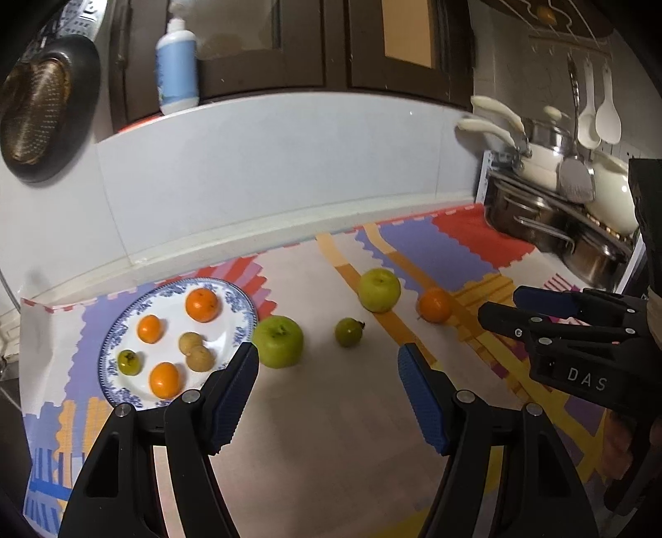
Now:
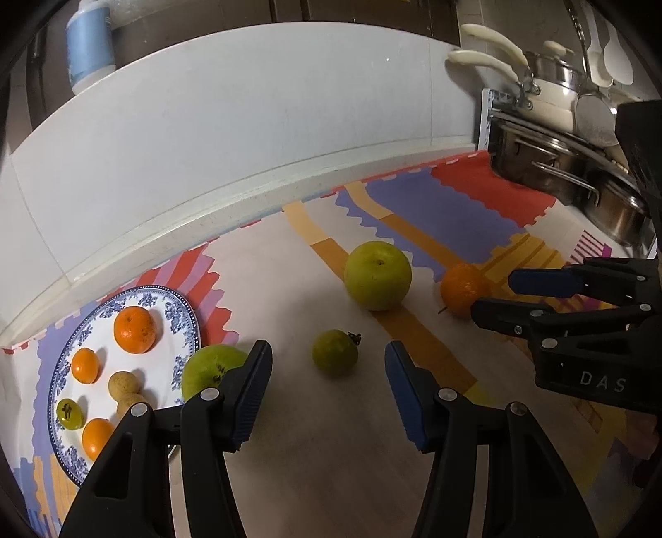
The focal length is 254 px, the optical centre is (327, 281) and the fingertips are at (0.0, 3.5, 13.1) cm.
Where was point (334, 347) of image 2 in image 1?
[348, 328]
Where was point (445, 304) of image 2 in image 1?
[422, 314]
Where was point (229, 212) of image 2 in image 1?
[276, 235]
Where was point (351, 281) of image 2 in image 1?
[361, 291]
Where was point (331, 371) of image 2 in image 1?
[344, 343]
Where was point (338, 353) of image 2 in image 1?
[350, 329]
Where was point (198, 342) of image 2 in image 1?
[256, 318]
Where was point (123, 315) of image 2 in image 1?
[196, 291]
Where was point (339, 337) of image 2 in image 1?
[352, 322]
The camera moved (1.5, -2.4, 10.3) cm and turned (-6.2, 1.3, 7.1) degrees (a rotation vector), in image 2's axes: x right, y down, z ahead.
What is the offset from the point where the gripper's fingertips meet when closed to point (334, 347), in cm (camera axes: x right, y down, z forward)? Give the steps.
Match in image 1: (348, 328)
Lens distortion: small
Corrected for the turn = (348, 328) rotated by (6.2, -1.3, -7.1) degrees = (346, 297)
Shift in y = 297 − 347 = -50 px
Pixels from centre = 297 − 281 = 16 px
Depth = (focal length × move down − pixels from centre × move ahead) / shift = (254 × (-2.4) − 16 × 10.3) / (-50) = (-609.6 − 164.8) / (-50) = -774.4 / (-50) = 15.5 cm
Right of the camera = (x − centre x) × depth / focal length = (334 − 327) × 15.5 / 254 = 0.4 cm
Down from the camera = (y − centre y) × depth / focal length = (347 − 281) × 15.5 / 254 = 4.0 cm
Offset = (right, down, depth) − fingertips = (0.4, 4.0, 15.5) − (0.0, 3.5, 13.1) = (0.4, 0.5, 2.4) cm
Would the fingertips close on that exact spot? no
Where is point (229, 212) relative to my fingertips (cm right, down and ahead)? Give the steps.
Match in image 1: (276, 235)
Lens distortion: too large to triangulate
Depth ≈ 27.0 cm
Right of the camera ≈ -11.3 cm
Down from the camera ≈ -7.9 cm
Offset = (right, down, depth) − fingertips = (-11.3, -7.9, 27.0) − (0.0, 3.5, 13.1) = (-11.3, -11.4, 13.9) cm
Would the fingertips close on that exact spot? no
